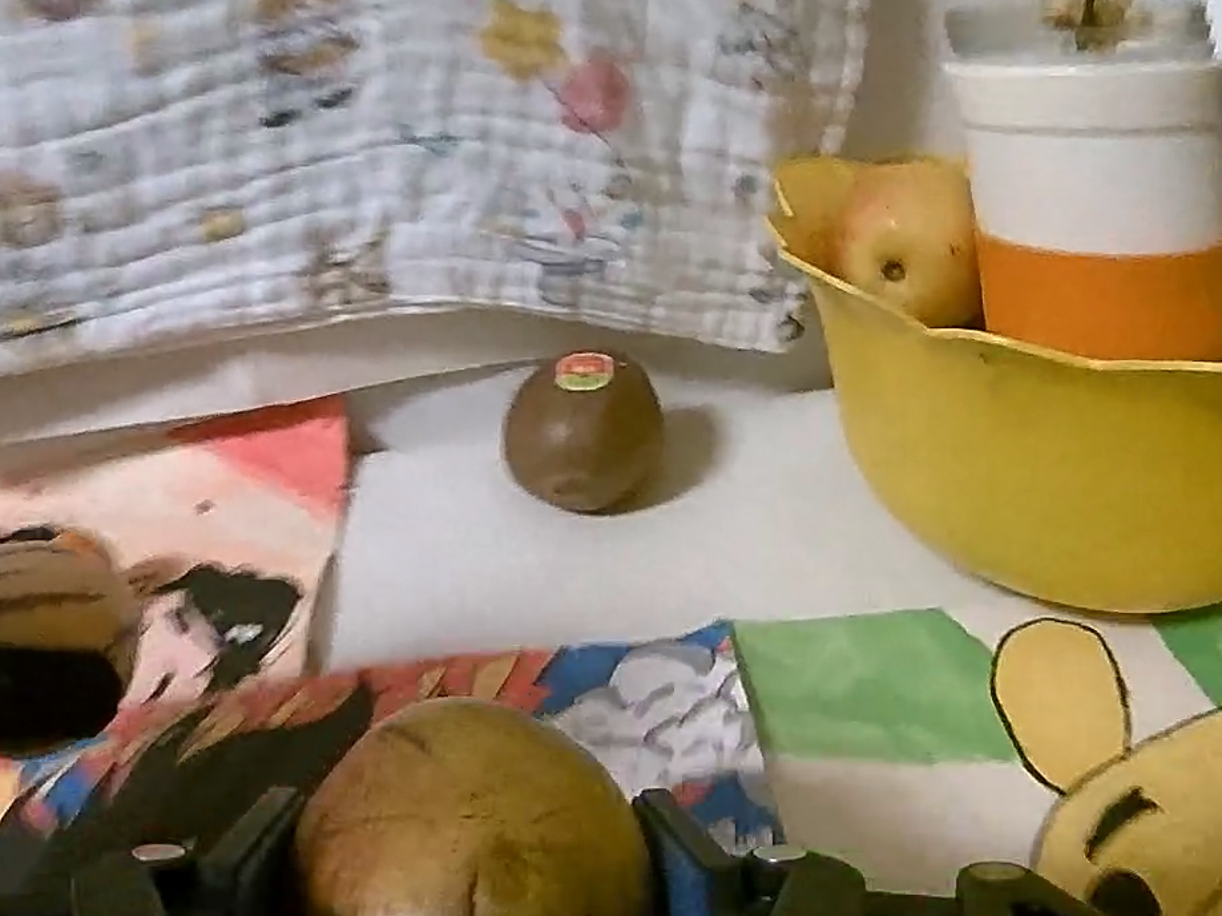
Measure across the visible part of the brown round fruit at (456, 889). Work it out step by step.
Physical size ≈ 4.1 cm
Edge pixels: (299, 895), (652, 883)
Apparent size = √((652 - 299)² + (895 - 883)²) = 353 px
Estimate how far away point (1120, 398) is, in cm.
18.1
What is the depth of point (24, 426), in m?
0.39
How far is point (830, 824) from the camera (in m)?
0.21
